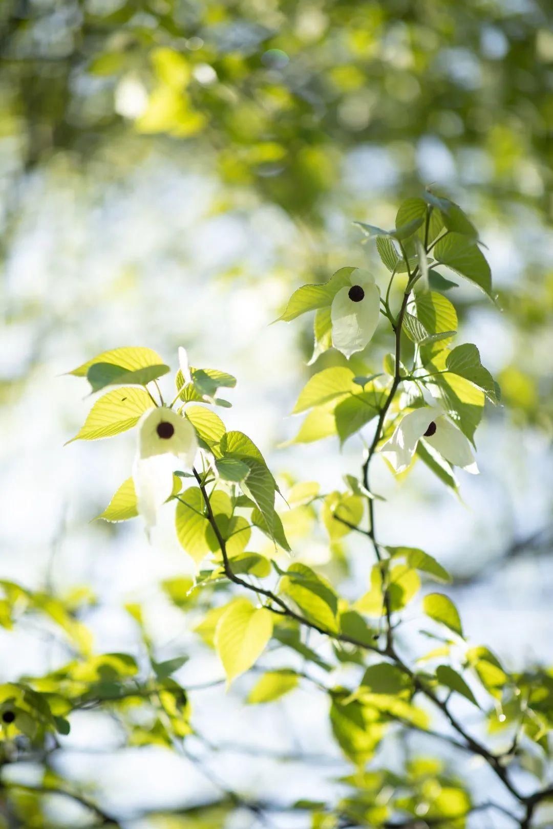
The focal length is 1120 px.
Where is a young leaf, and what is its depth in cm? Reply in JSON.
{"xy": [122, 360], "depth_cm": 111.8}
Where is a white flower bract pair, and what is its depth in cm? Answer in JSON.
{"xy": [160, 458], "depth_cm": 112.0}
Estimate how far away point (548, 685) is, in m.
1.524
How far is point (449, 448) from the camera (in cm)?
127.5
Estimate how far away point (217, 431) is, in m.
1.198
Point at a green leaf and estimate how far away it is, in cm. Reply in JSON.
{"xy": [255, 475], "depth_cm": 115.3}
